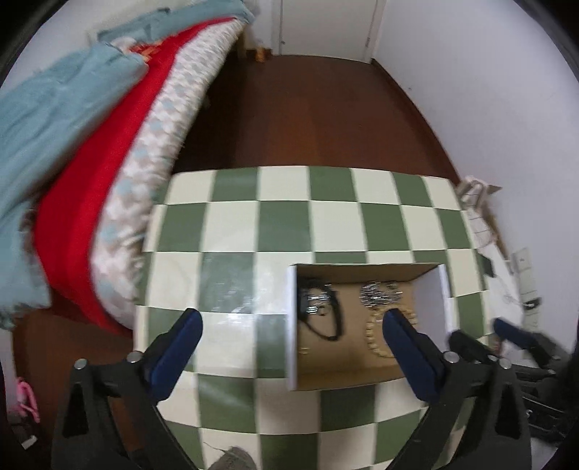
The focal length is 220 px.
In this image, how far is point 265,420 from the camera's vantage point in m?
0.202

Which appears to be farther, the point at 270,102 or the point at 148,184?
the point at 270,102

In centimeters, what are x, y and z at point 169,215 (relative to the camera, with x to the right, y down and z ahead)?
(-18.4, -4.6, 29.8)

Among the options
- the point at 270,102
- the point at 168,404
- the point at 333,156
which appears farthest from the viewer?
the point at 270,102

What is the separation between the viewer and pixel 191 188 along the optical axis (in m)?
0.318

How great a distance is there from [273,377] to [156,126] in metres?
0.522

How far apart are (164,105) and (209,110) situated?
79.5 cm

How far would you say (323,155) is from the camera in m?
0.932

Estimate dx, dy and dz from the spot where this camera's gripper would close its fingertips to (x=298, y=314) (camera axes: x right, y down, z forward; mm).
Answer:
(8, 46, 121)

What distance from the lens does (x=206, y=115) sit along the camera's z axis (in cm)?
102.8

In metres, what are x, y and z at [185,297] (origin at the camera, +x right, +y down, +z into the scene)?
(-0.135, 0.066, 0.256)

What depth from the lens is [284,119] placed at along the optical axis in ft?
3.358

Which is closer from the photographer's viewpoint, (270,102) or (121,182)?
(121,182)

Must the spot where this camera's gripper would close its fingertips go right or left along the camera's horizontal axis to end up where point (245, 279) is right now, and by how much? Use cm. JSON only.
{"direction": "left", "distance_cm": 5.7}

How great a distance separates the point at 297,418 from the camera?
0.675 feet

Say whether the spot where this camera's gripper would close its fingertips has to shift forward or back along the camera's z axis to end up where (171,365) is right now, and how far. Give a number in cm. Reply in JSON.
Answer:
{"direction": "back", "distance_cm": 5.7}

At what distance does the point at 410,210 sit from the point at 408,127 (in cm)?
116.3

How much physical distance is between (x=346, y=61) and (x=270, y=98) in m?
1.097

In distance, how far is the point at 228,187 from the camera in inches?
12.62

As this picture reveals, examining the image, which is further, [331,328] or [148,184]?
[148,184]

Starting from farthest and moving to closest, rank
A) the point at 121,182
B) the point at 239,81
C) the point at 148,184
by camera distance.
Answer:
the point at 239,81
the point at 148,184
the point at 121,182

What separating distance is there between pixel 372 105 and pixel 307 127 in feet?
1.859

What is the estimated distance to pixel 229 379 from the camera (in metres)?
0.221

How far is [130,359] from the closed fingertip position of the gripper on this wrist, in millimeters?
94

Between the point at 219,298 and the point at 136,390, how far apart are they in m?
0.214

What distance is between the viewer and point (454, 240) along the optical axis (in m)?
0.307

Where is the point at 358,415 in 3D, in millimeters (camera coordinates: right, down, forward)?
(83, 211, 207)
